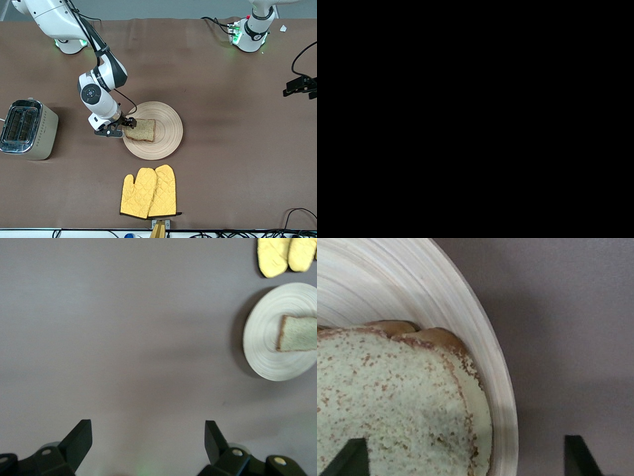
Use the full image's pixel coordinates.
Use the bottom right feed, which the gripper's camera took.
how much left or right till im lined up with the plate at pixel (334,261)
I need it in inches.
My estimate is 3.0 in left.
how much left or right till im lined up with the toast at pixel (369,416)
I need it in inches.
My estimate is 2.1 in left.
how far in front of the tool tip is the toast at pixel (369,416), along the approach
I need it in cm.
Approximately 2.7 cm.
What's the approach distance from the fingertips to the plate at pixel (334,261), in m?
The plate at pixel (334,261): 0.045 m.
